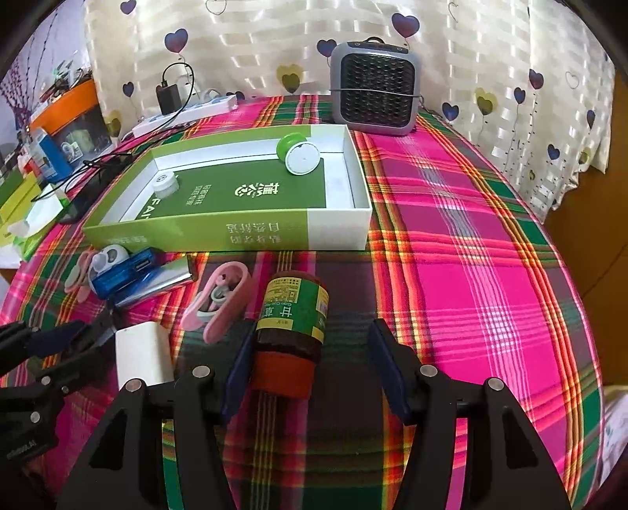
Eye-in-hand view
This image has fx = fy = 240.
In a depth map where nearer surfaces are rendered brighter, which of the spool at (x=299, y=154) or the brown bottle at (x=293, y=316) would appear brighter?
the brown bottle
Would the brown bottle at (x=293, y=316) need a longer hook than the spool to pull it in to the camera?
no
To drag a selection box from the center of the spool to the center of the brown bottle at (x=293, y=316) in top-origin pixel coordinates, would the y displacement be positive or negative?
positive
